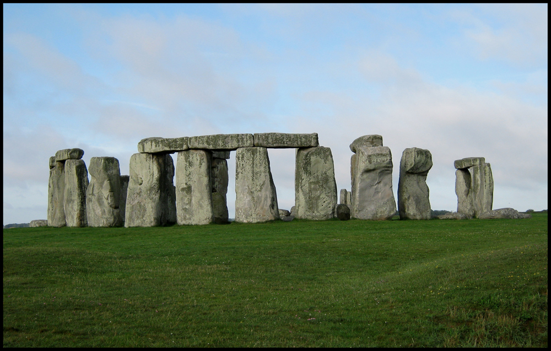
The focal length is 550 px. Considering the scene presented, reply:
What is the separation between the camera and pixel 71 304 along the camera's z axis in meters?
10.6

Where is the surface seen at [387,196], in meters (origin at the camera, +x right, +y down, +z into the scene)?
(5.06, 0.94, 24.81)

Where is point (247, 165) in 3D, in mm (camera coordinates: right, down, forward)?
(-1299, -479, 25188)

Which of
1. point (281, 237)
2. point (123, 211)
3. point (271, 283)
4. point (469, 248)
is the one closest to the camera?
point (271, 283)

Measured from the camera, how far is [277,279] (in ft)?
44.2

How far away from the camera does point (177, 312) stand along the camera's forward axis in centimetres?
1029

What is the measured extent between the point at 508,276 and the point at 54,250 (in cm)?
1193

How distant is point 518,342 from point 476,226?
13.7 m

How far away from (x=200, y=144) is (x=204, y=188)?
209cm

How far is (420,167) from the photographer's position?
85.1 ft

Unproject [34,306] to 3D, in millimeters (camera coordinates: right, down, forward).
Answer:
(-4562, 2477, 10438)

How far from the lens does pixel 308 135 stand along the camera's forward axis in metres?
25.7

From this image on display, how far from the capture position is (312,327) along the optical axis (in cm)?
949

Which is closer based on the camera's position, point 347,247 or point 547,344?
point 547,344

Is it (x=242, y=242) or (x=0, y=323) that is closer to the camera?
(x=0, y=323)

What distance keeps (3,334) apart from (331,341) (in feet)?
17.3

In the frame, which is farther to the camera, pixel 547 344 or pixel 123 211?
pixel 123 211

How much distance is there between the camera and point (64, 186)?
29781 mm

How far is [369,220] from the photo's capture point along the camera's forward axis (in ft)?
80.3

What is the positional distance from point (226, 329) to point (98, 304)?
116 inches

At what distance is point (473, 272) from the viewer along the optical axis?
1188cm

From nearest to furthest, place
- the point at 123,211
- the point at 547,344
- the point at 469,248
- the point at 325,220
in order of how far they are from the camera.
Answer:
the point at 547,344
the point at 469,248
the point at 325,220
the point at 123,211

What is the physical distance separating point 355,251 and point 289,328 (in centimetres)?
767
